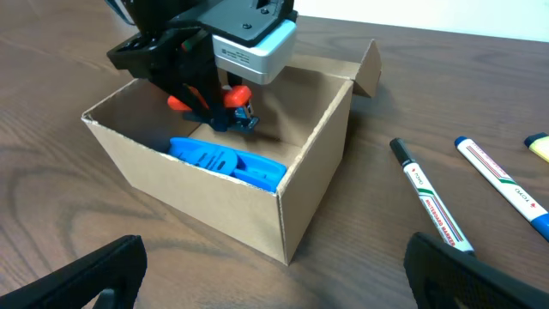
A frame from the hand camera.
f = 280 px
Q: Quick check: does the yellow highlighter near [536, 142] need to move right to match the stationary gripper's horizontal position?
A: Nope.
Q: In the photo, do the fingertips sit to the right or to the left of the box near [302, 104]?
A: Left.
